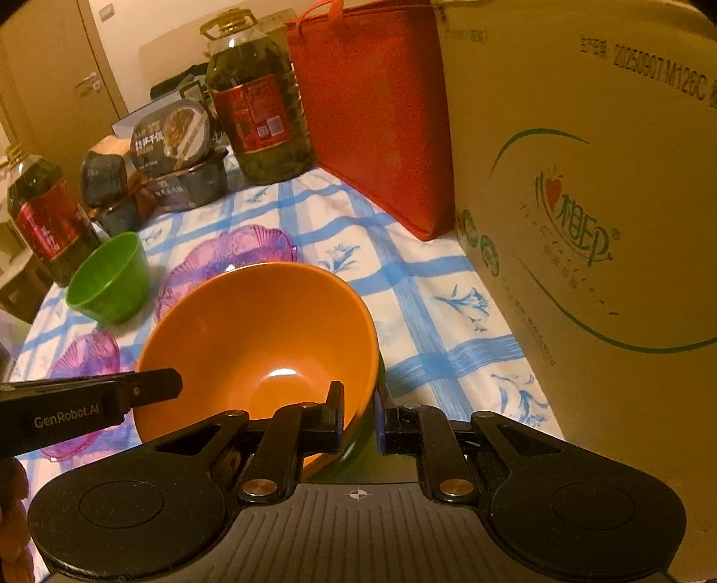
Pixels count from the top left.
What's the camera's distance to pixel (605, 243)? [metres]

0.123 meters

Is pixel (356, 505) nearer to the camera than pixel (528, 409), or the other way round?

pixel (356, 505)

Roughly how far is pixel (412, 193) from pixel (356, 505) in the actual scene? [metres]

0.354 meters

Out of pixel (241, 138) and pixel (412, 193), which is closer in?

pixel (412, 193)

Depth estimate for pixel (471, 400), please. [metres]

0.246 meters

